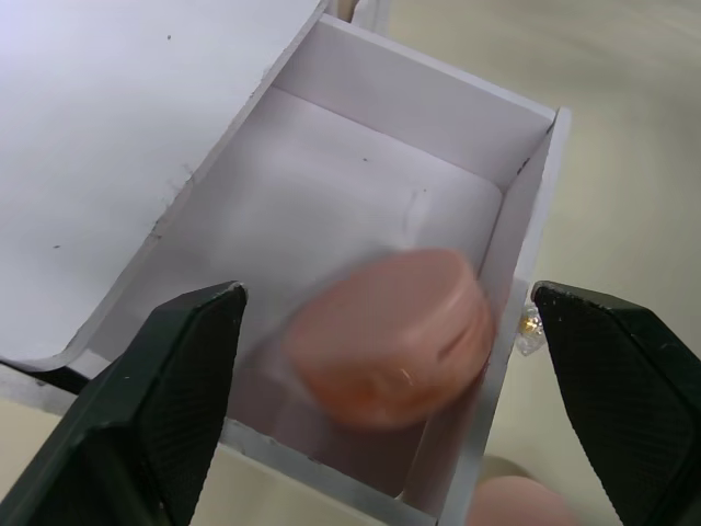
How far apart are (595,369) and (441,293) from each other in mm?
32

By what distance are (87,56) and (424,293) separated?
115mm

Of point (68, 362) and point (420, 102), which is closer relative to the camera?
point (68, 362)

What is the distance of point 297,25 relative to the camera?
0.462 feet

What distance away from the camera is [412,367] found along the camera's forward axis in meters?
0.082

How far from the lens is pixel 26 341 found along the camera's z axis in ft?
0.268

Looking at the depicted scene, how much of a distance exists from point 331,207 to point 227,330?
0.267 ft

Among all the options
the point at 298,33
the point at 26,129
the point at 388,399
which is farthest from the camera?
the point at 298,33

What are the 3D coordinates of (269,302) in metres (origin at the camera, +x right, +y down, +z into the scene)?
(-0.026, 0.014, 0.138)

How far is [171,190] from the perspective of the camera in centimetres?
10.2

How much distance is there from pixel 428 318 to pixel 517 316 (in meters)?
0.036

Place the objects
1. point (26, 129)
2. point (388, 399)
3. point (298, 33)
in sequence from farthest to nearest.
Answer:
1. point (298, 33)
2. point (26, 129)
3. point (388, 399)

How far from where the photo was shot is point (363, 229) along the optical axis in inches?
6.20

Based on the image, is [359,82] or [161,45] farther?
[359,82]

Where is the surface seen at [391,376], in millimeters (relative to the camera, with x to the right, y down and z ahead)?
(8, 22, 82)

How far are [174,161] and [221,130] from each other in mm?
15

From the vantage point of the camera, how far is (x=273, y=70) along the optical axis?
132 mm

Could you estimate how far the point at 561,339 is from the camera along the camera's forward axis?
89 millimetres

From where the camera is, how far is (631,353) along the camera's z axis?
0.067m

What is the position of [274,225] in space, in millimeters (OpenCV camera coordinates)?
(-27, -12, 151)

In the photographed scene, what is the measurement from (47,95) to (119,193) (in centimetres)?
4.0

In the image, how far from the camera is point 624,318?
7.2cm

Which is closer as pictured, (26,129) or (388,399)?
(388,399)
